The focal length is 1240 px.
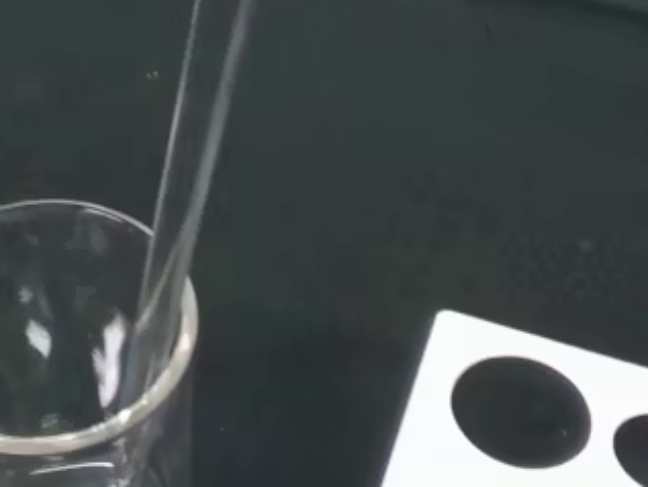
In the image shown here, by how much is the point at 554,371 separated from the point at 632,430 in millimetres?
21

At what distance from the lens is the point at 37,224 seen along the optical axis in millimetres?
287

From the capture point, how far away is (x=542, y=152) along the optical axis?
44.8 cm

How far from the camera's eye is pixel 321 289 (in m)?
0.399

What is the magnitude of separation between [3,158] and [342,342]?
0.136 m

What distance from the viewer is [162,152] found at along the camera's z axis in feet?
1.421

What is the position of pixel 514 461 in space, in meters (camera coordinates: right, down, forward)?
(0.040, 0.047, 0.269)

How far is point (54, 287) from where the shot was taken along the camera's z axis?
0.297 meters

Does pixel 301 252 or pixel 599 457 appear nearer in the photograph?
pixel 599 457

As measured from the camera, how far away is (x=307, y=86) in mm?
461

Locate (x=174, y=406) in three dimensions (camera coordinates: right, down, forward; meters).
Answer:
(-0.032, 0.035, 0.265)

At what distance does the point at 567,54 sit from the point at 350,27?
0.082 m

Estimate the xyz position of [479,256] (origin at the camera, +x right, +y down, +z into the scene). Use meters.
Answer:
(0.051, 0.004, 0.414)

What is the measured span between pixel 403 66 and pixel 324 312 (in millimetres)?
122

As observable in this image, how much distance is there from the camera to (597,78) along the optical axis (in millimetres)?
476

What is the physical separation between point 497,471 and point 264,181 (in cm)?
18.8

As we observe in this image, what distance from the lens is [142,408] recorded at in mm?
254

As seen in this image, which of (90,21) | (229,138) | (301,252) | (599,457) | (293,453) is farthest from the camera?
(90,21)

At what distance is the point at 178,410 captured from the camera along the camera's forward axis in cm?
27.1

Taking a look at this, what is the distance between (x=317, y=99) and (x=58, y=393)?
7.02 inches

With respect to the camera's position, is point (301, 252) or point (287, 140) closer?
point (301, 252)

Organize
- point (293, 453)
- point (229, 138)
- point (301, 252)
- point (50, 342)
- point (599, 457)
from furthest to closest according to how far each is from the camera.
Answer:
point (229, 138) → point (301, 252) → point (293, 453) → point (50, 342) → point (599, 457)

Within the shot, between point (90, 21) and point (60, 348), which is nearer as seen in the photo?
point (60, 348)
